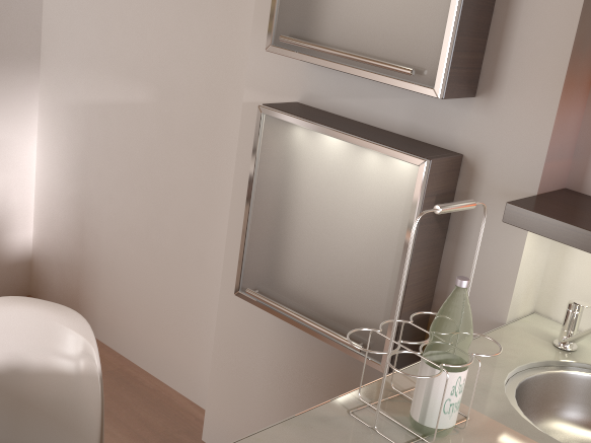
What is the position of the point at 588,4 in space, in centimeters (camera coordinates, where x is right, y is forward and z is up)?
(68, 209, 50)

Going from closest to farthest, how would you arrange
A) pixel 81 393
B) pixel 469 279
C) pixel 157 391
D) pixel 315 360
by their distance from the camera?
pixel 469 279 → pixel 81 393 → pixel 315 360 → pixel 157 391

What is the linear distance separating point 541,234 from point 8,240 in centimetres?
271

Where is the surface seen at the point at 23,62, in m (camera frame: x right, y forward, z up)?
(-1.14, 3.82, 0.67)

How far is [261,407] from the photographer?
3002 mm

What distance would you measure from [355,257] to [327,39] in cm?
59

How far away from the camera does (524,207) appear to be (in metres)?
2.08

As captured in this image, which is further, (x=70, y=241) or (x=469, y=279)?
(x=70, y=241)

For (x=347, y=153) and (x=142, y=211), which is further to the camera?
(x=142, y=211)

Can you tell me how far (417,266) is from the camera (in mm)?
2343

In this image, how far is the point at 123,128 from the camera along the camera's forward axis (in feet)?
11.6

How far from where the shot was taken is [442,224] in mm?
2370

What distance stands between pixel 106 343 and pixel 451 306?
247cm

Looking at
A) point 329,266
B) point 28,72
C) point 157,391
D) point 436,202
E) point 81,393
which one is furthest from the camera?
point 28,72

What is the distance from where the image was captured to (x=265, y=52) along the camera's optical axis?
2.77 m

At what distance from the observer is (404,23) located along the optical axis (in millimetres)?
2215

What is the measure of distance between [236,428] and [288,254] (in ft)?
2.70

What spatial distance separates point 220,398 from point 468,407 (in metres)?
1.44

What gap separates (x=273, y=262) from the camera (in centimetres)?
264

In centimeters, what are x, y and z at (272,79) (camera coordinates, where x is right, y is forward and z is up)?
(-7, 276, 43)

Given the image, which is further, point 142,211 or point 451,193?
point 142,211

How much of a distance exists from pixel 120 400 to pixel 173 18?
1443mm

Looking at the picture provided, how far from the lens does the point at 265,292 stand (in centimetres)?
268
